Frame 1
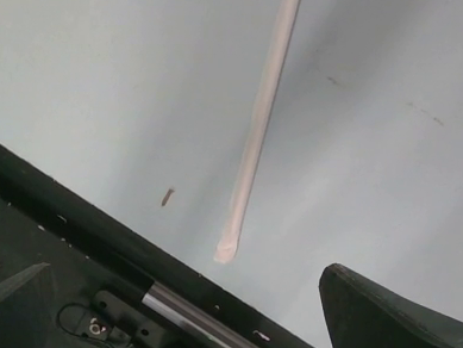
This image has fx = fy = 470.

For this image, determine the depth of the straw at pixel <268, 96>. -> 29.3 cm.
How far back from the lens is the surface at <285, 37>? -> 28.1 cm.
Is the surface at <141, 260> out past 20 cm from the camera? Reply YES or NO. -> YES.
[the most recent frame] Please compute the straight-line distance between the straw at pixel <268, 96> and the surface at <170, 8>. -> 8.0 cm.
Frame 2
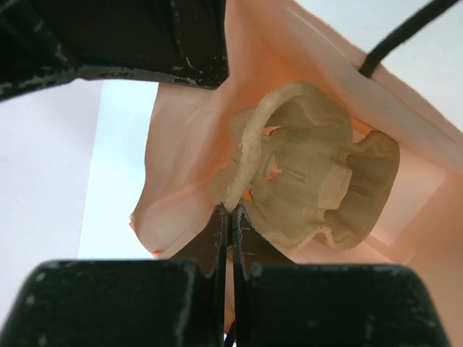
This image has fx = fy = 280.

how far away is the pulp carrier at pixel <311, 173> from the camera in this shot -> 19.9 cm.
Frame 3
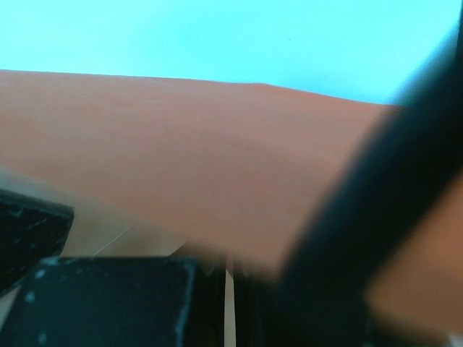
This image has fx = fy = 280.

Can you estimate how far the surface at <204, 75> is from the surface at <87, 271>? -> 32.3 cm.
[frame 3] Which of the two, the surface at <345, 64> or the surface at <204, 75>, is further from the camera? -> The surface at <204, 75>.
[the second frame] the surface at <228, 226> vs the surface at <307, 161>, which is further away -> The surface at <307, 161>.
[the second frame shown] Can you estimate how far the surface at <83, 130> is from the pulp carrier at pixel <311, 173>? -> 61.4 cm.
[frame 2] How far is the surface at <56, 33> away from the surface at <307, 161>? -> 16.5 cm.
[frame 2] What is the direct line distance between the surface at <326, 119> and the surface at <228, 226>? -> 10.3 cm.
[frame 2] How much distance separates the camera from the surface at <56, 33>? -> 6.5 cm.
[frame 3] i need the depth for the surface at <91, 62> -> 39.9 cm.
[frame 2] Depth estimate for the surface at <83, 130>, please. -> 65.0 cm.
